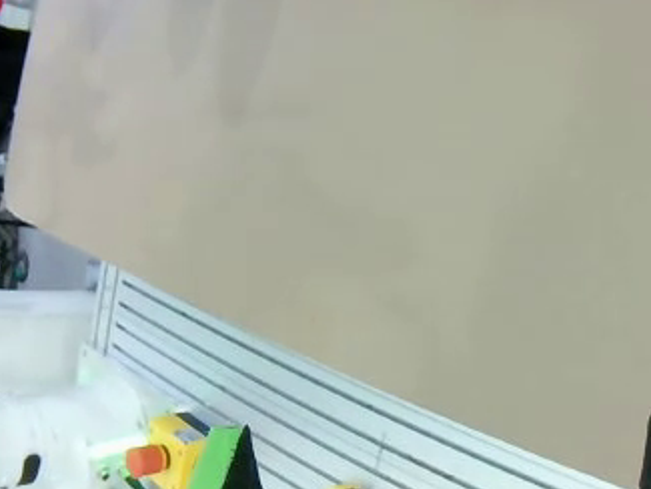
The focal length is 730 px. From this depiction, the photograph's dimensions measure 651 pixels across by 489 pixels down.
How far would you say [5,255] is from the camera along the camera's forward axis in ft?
9.384

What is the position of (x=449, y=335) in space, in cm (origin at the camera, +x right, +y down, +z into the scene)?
(8.2, 6.1, 47.7)

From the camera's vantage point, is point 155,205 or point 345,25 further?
point 155,205

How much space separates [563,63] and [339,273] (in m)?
0.224

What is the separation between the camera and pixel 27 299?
6.695 ft

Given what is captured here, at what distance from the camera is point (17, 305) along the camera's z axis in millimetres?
1971

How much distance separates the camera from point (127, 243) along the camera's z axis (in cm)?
72.5

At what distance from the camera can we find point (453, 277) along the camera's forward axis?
1.562ft

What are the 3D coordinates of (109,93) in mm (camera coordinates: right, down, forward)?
(-240, -162, 765)

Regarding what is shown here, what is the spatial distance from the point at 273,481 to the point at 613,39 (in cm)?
58.7

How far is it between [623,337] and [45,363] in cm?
192.8

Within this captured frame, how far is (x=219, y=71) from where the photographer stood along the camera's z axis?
25.30 inches

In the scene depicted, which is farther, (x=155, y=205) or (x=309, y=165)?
(x=155, y=205)

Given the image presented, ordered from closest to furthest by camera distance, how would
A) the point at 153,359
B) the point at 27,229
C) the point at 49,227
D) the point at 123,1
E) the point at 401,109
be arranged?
the point at 401,109 < the point at 123,1 < the point at 49,227 < the point at 153,359 < the point at 27,229

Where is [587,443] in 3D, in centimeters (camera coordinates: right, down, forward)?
(15.5, 12.2, 40.9)

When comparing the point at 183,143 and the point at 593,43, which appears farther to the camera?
the point at 183,143

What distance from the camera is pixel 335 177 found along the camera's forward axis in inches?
21.49

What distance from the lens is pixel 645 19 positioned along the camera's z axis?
1.280 ft

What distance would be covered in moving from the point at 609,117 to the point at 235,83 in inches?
13.35

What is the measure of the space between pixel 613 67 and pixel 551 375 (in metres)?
0.193

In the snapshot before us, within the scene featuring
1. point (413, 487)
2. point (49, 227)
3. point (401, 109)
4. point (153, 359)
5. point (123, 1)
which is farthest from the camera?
point (153, 359)

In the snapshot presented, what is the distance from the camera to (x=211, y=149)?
0.644 meters
